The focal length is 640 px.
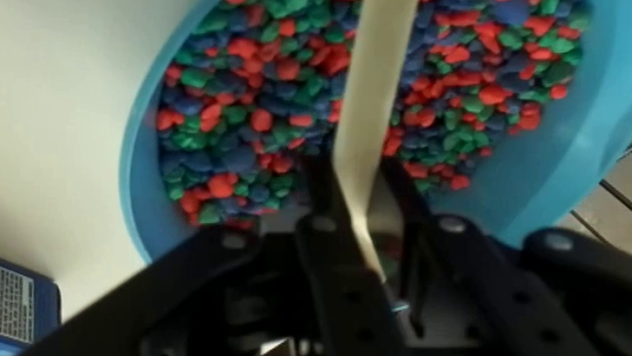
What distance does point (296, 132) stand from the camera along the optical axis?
0.210 m

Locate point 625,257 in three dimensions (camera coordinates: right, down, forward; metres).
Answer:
(0.056, 0.014, 0.127)

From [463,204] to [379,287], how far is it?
173 mm

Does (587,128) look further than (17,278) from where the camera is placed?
No

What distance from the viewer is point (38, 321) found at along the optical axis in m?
0.261

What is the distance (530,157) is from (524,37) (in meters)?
0.051

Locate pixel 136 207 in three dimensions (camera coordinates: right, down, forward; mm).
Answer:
(-52, 9, 181)

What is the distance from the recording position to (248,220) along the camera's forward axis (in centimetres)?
22.9

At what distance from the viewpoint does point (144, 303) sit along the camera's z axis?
0.331 feet

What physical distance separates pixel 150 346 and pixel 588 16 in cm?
17.9

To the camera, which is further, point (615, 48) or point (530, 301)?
point (615, 48)

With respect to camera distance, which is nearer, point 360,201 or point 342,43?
point 360,201

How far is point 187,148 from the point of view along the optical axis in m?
0.199

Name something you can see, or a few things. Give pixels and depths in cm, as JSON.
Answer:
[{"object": "white spoon", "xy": [385, 47], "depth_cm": 14.5}, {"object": "blue bowl", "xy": [622, 28], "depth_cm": 21.1}]

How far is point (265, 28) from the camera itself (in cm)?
17.7

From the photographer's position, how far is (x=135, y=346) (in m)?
0.092

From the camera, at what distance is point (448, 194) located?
10.63 inches

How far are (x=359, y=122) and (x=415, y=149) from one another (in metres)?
0.104
